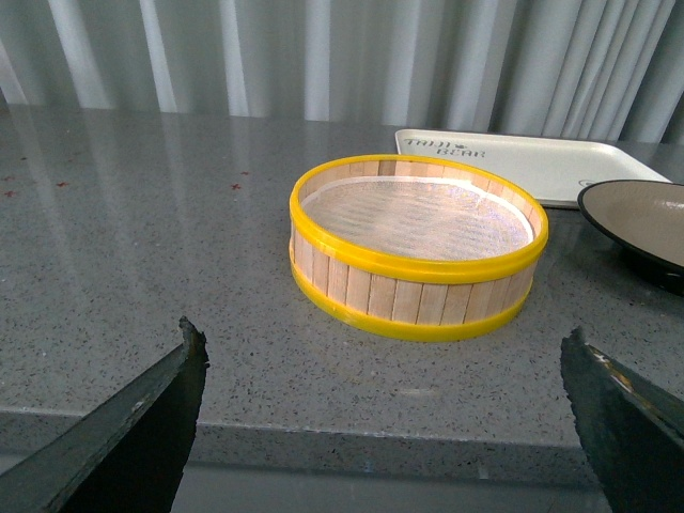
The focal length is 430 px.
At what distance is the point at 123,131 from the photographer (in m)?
0.706

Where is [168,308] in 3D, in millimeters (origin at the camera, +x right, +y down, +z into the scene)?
(-134, 35, 330)

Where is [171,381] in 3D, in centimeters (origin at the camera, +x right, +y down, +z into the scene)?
(-3.2, 2.2, 8.0)

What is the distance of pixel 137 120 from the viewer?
77.0 centimetres

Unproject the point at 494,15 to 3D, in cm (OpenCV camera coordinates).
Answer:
(24.7, -40.1, 68.5)

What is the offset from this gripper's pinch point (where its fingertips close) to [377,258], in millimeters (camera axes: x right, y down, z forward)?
(15, -25, 182)

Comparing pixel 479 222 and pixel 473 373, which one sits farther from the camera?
pixel 479 222

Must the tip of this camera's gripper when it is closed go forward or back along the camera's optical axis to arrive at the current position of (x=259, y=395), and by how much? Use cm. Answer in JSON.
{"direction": "forward", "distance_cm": 16.1}

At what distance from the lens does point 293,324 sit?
1.049 ft

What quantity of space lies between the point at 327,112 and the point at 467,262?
0.603 meters

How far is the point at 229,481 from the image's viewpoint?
0.870ft

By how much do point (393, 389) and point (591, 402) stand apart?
0.630 ft

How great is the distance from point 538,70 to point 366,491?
0.744 metres

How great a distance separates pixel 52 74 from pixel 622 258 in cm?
98.3

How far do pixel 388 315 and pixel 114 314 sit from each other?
0.672 ft

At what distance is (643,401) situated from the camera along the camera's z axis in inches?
2.99

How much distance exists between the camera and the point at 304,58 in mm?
761

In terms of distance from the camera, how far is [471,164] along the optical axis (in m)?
0.667

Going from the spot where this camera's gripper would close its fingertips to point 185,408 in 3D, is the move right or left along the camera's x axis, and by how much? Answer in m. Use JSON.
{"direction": "left", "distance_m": 0.041}

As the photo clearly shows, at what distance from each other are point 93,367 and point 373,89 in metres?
0.692

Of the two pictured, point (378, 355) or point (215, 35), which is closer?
point (378, 355)

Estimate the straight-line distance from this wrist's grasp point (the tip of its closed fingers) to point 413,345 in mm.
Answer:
212

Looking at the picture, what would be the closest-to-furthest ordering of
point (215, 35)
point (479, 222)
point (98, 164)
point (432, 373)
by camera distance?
point (432, 373) → point (479, 222) → point (98, 164) → point (215, 35)

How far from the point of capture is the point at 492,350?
0.307m

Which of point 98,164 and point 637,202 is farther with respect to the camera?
point 98,164

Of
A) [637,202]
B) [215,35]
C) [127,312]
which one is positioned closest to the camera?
[127,312]

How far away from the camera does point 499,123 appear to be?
32.36 inches
